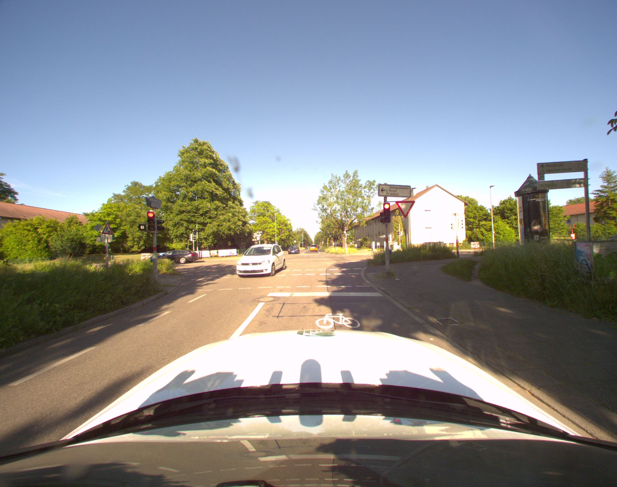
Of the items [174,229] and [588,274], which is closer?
[588,274]

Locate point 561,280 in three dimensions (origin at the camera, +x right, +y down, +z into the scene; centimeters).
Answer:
(522, 80, 485)

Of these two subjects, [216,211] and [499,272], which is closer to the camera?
[499,272]

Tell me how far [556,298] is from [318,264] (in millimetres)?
12331

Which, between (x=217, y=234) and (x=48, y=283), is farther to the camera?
(x=217, y=234)

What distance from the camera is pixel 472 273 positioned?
8.92 meters

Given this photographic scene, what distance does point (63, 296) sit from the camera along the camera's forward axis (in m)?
5.27

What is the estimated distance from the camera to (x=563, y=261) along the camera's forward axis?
5714mm

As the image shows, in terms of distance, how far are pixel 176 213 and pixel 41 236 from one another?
20656 millimetres

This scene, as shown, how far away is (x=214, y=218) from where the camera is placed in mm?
30266

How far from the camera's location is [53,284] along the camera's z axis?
5.47 metres

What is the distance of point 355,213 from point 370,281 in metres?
27.7

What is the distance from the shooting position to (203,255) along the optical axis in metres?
25.5

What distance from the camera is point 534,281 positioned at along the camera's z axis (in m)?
5.39

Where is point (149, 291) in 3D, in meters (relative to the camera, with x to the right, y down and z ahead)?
(-5.31, 1.60, 7.51)

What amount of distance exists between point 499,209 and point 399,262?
31.2 meters

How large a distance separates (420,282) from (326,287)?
329 centimetres

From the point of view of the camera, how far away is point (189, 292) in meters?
8.10

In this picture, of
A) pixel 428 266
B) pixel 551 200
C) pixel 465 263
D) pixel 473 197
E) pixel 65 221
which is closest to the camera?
pixel 465 263

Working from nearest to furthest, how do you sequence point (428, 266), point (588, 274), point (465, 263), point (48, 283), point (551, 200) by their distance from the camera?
point (588, 274) → point (48, 283) → point (465, 263) → point (428, 266) → point (551, 200)

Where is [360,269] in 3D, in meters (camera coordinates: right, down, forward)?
(2.66, 1.50, 12.94)

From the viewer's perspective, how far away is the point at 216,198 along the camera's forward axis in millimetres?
31317

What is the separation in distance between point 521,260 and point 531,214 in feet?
43.9
